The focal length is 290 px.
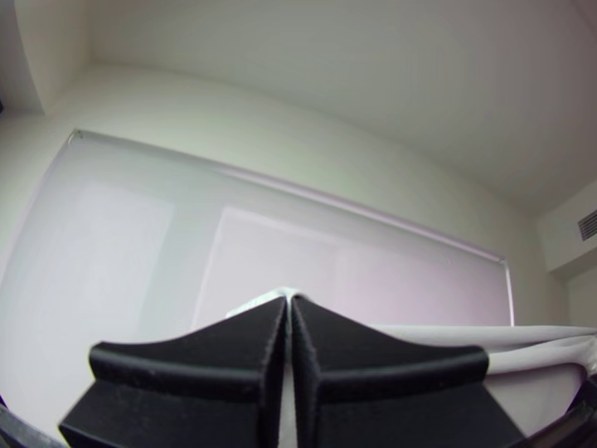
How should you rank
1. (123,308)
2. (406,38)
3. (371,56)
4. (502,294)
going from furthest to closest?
(502,294)
(371,56)
(406,38)
(123,308)

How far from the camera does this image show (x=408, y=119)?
965 millimetres

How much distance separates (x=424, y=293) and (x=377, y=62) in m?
0.76

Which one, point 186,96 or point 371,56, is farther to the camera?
point 186,96

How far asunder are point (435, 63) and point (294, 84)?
504 millimetres

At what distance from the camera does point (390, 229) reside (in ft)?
2.90

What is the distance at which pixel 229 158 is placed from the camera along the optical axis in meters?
0.84

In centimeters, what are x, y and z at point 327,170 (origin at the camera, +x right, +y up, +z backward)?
(9.2, 17.2, -90.9)

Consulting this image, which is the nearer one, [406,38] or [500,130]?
[406,38]

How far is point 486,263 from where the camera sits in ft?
3.10

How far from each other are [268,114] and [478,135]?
81.9 cm

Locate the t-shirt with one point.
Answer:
[506,336]

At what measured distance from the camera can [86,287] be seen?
1.888 ft

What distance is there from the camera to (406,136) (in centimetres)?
102.8

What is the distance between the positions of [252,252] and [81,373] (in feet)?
1.84

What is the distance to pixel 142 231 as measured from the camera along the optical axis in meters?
0.69

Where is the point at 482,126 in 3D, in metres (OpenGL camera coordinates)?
(0.710, 0.377, -0.894)

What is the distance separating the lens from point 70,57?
70.9 centimetres
